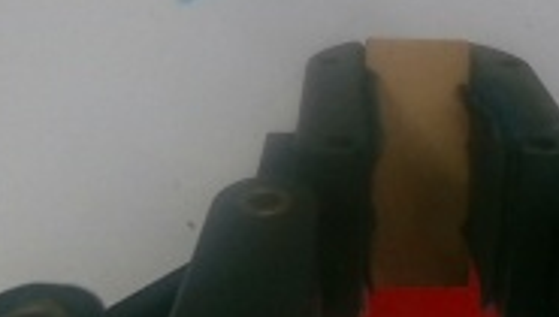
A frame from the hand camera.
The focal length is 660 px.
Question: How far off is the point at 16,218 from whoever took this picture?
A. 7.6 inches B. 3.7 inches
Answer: A

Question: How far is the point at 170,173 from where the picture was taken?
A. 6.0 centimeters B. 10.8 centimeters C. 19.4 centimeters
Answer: C

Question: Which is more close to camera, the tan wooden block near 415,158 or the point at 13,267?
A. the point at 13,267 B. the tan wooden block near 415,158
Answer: B

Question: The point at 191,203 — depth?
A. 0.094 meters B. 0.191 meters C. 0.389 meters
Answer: B

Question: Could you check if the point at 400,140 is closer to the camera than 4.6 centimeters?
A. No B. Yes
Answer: A

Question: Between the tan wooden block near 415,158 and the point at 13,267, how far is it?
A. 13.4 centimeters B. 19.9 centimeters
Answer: A

